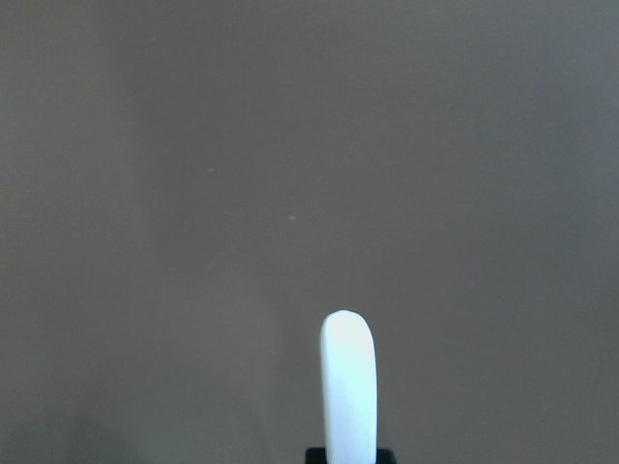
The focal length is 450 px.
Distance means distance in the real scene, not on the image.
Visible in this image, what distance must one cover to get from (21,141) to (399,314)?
265 mm

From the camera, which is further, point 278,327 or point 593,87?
point 278,327

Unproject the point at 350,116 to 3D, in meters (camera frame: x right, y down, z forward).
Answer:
(0.022, -0.062, 0.242)

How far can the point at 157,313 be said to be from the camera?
0.905ft

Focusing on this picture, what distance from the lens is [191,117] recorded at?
0.264 meters

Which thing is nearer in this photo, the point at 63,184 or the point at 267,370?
the point at 267,370

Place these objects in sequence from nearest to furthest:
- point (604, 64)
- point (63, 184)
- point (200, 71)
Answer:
point (604, 64), point (200, 71), point (63, 184)

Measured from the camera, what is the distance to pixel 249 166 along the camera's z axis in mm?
257

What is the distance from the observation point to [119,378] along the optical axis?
28.5 cm

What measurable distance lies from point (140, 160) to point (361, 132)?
0.443 ft

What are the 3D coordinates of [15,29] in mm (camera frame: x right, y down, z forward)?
(-192, -131, 289)

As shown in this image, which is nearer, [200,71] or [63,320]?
[200,71]

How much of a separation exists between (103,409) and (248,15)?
259 mm

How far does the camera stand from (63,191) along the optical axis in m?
0.287

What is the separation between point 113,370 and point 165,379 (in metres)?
0.037

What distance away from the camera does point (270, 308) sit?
259 mm

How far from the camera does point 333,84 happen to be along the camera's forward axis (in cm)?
24.3

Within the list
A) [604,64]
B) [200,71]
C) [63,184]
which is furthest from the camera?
[63,184]

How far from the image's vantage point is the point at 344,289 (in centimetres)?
24.8

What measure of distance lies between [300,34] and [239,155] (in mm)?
74

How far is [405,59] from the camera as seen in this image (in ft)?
0.766

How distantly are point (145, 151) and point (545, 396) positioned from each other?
0.855ft

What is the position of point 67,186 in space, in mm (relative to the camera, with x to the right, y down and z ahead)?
(-156, -29, 286)
